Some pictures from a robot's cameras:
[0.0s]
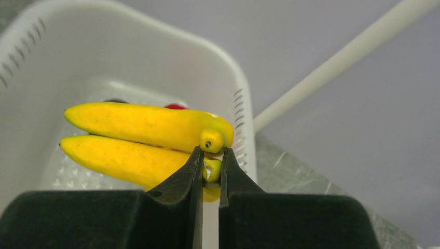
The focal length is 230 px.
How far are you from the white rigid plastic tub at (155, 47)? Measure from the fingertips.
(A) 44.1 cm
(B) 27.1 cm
B
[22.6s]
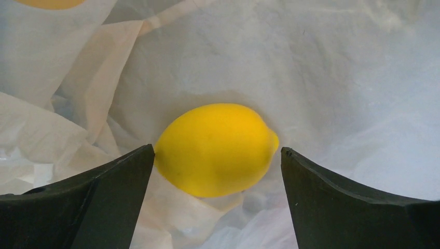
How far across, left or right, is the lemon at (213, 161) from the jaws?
left 0.2 cm
